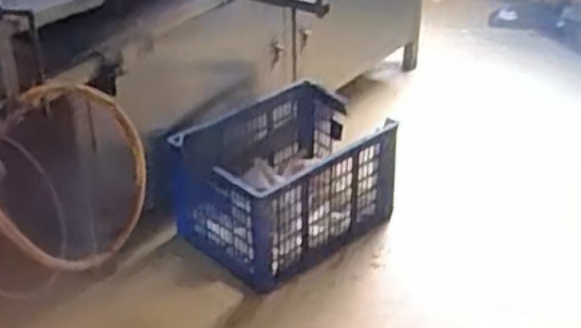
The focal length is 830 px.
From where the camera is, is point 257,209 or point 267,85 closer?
point 257,209

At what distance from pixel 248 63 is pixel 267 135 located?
0.23 meters

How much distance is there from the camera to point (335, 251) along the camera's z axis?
1.86 metres

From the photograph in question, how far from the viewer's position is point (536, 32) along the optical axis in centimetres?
261.6

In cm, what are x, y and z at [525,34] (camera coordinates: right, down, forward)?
(73.8, -40.7, 264.6)

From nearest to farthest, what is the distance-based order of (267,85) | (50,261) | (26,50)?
(50,261) → (26,50) → (267,85)

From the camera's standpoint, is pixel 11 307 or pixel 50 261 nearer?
pixel 50 261

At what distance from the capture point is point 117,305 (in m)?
1.79

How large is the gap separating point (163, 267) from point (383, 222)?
506 millimetres

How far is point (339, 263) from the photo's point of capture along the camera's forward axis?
1873 mm

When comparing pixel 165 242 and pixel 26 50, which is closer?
pixel 26 50

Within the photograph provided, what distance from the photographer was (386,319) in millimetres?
1694

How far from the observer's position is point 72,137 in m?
1.65

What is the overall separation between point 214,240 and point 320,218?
243mm

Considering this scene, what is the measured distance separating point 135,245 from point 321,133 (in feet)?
1.68

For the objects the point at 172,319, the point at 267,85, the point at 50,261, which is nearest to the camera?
the point at 50,261

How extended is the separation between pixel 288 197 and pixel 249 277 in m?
0.28

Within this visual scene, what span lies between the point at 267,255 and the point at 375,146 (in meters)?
0.34

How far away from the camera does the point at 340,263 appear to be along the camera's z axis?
1.86 m

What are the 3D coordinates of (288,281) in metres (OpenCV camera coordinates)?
(-0.005, 0.271, 1.901)

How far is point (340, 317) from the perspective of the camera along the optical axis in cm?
171.9

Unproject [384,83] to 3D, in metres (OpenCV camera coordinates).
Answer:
(0.276, -0.235, 2.450)

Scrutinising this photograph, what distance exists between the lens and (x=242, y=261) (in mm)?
1894
